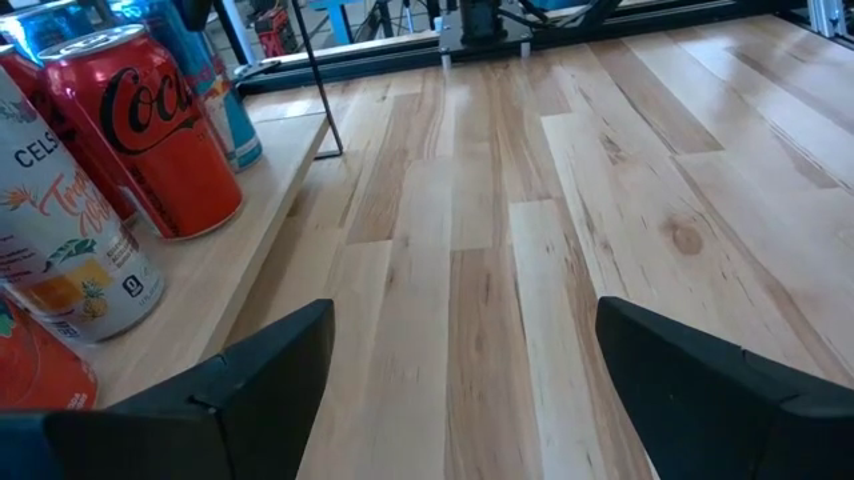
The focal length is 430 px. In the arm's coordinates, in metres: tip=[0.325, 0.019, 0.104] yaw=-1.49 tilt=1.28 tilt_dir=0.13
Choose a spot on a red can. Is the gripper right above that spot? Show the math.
Red can: at (116, 86)
Going straight down, the gripper lands: below the picture
Gap right in the picture ≈ -0.169 m
Gap up in the picture ≈ 0.153 m
Picture right, in the arm's axes = (cos(yaw), sin(yaw)) = (cos(-1.49), sin(-1.49)) = (0.081, -0.997)
Picture up, in the arm's axes = (-sin(yaw), cos(yaw)) = (0.997, 0.081)
Move = gap right × picture right + gap up × picture up = -0.169 × (0.081, -0.997) + 0.153 × (0.997, 0.081) = (0.139, 0.181) m
Target = tip + move = (0.325, 0.019) + (0.139, 0.181) = (0.464, 0.200) m
Length of the move = √(0.139² + 0.181²) = 0.228 m
Lined up (within 0.02 m)? 0.228 ≥ 0.02, so no
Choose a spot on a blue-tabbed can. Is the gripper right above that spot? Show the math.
Blue-tabbed can: at (36, 27)
Going straight down, the gripper lands: below the picture
Gap right in the picture ≈ -0.265 m
Gap up in the picture ≈ 0.241 m
Picture right, in the arm's axes = (cos(yaw), sin(yaw)) = (cos(-1.49), sin(-1.49)) = (0.081, -0.997)
Picture up, in the arm's axes = (-sin(yaw), cos(yaw)) = (0.997, 0.081)
Move = gap right × picture right + gap up × picture up = -0.265 × (0.081, -0.997) + 0.241 × (0.997, 0.081) = (0.219, 0.284) m
Target = tip + move = (0.325, 0.019) + (0.219, 0.284) = (0.544, 0.303) m
Length of the move = √(0.219² + 0.284²) = 0.359 m
Lined up (within 0.02 m)? 0.359 ≥ 0.02, so no
